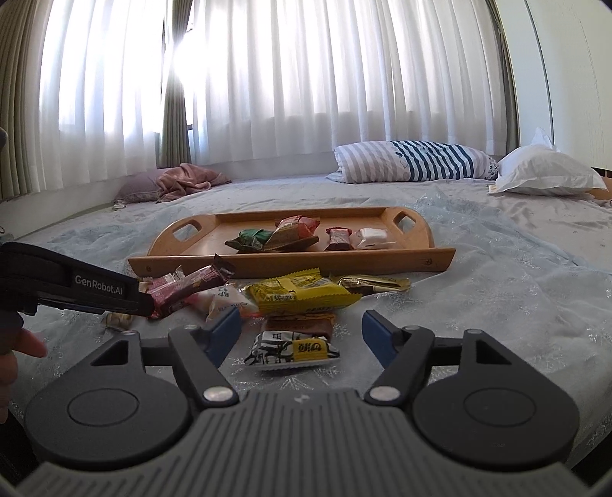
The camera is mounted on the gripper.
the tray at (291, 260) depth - 11.5 inches.
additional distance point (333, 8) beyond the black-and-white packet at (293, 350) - 50.5 inches.
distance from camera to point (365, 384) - 5.5 inches.
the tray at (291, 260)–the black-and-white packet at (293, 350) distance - 5.6 inches.
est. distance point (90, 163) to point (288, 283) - 52.7 inches.
